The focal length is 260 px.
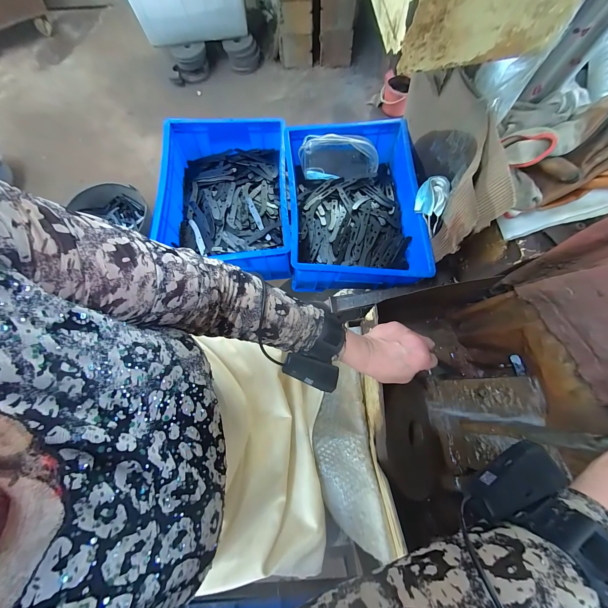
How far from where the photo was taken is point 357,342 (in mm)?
348

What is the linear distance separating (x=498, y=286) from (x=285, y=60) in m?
2.131

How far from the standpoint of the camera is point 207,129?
66.2cm

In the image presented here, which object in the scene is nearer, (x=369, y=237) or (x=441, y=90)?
(x=441, y=90)

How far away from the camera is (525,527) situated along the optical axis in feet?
0.637

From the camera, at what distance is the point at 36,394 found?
147mm

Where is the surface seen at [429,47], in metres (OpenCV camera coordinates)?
(0.146, -0.299, 0.299)

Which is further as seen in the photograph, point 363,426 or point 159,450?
point 363,426

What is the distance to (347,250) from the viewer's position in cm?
63.4

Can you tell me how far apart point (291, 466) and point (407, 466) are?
21.6 cm

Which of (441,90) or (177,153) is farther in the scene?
(177,153)

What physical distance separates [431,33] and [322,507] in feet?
2.384

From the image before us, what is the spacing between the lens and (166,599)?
0.169 meters

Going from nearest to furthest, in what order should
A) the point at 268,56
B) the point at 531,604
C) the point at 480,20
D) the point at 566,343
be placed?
the point at 531,604 → the point at 480,20 → the point at 566,343 → the point at 268,56

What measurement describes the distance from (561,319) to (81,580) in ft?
1.672

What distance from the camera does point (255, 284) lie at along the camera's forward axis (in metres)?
0.297

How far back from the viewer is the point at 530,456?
0.682 feet

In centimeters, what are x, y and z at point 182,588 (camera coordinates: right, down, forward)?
(-8.5, 19.8, 18.0)

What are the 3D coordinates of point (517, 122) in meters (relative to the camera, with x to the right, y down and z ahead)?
(0.344, -0.293, 0.415)

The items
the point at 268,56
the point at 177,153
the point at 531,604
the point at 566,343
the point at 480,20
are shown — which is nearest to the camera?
the point at 531,604

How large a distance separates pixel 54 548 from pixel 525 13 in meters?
0.601

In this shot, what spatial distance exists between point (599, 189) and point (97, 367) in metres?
0.665

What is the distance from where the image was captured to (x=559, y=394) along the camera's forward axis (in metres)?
0.343
